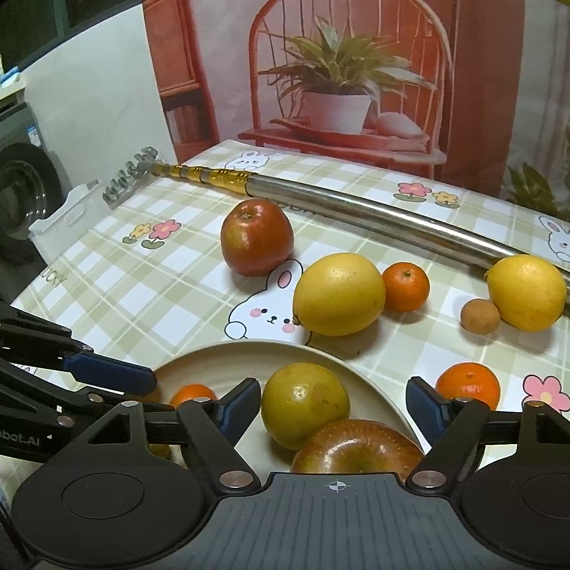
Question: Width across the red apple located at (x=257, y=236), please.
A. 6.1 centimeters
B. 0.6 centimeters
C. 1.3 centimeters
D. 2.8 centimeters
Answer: A

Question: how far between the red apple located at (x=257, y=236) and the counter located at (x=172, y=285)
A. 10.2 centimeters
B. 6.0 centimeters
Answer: A

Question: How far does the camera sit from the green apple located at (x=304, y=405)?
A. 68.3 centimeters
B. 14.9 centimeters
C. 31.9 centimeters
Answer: B

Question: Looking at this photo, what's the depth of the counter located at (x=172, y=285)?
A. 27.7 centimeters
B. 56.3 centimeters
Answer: A

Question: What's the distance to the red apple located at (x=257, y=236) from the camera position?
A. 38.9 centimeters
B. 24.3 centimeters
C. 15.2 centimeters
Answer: B

